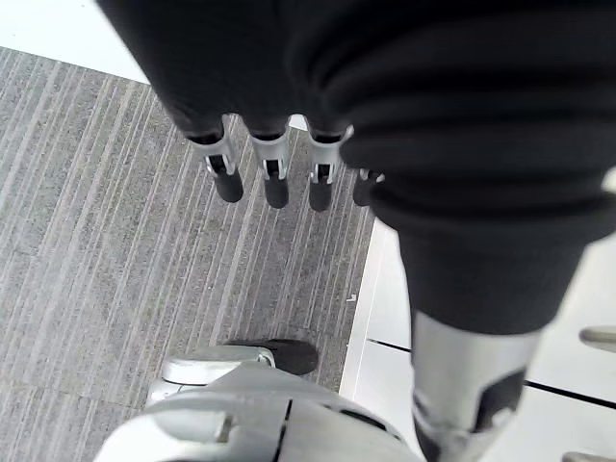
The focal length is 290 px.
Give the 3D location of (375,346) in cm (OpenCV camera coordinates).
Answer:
(10.2, 19.1, 51.7)

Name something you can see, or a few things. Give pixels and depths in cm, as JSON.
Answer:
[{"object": "grey striped floor", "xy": [97, 242], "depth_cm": 58.2}]

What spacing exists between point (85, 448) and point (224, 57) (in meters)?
0.749

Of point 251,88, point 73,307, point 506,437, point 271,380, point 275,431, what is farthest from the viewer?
point 73,307

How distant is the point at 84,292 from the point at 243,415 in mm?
601

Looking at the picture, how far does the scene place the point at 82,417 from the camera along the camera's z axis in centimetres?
53.2

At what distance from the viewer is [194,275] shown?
0.594 meters

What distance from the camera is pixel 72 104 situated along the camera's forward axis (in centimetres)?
62.3

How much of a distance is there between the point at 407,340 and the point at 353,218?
293mm

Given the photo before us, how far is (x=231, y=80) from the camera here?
0.246 feet

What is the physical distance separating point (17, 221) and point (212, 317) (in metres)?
0.430

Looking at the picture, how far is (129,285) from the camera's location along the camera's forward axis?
1.889 feet

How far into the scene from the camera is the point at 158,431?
12.7 cm

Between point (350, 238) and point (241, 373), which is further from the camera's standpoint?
point (350, 238)

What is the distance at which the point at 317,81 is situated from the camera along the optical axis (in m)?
0.067

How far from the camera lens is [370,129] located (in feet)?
0.209

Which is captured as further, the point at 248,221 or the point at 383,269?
the point at 248,221

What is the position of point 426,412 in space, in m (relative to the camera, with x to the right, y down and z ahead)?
(0.037, 0.059, 0.099)
